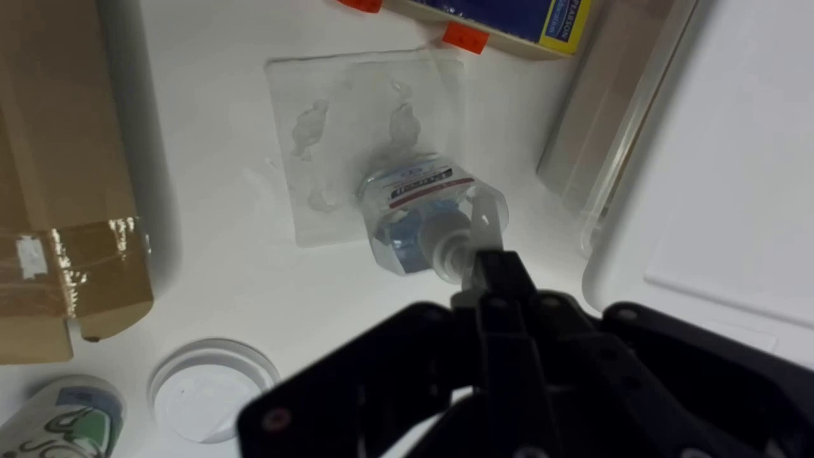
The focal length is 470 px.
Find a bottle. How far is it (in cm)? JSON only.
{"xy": [66, 423], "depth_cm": 28.7}
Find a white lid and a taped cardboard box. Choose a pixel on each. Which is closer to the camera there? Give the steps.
White lid: at (216, 374), depth ≈ 34.0 cm
Taped cardboard box: at (72, 242), depth ≈ 25.0 cm
Compare the depths: 25.0 < 34.0
Answer: taped cardboard box
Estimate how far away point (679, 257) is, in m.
0.242
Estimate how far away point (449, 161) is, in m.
0.300
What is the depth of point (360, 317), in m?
0.361
